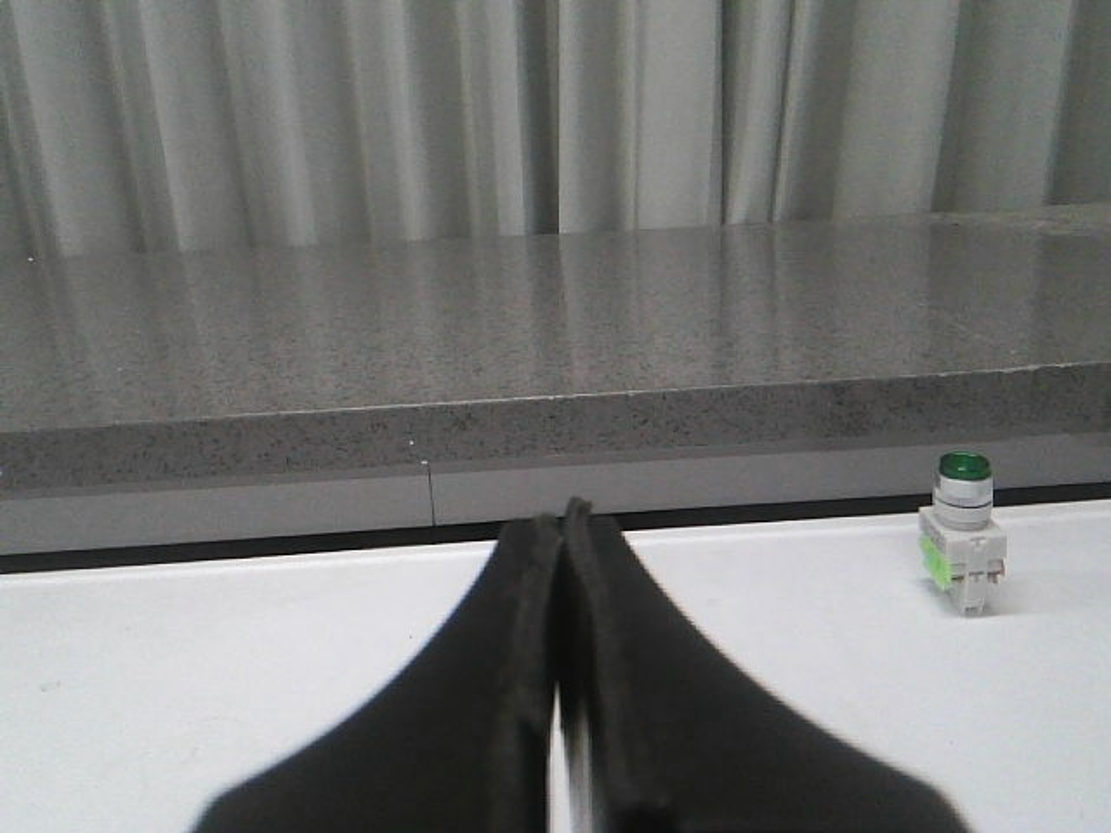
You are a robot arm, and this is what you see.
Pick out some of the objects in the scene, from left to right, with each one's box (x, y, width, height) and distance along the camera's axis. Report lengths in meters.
gray curtain: [0, 0, 1111, 257]; 1.117 m
white bottle with green cap: [920, 451, 87, 163]; 0.435 m

